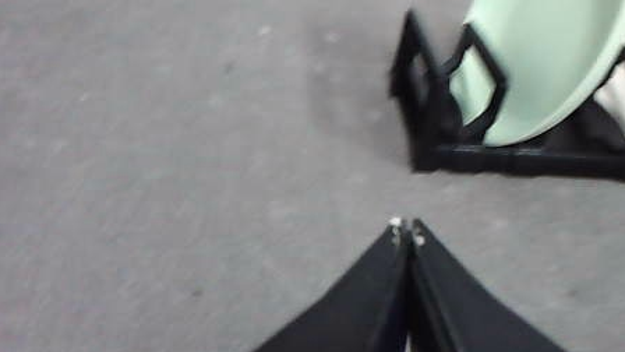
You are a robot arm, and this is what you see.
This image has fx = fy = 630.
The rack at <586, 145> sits 43cm from the gripper's fingertips.
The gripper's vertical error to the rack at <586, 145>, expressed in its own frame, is 14cm down.
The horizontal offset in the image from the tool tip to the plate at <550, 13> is 12cm right.
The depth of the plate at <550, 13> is 51cm.
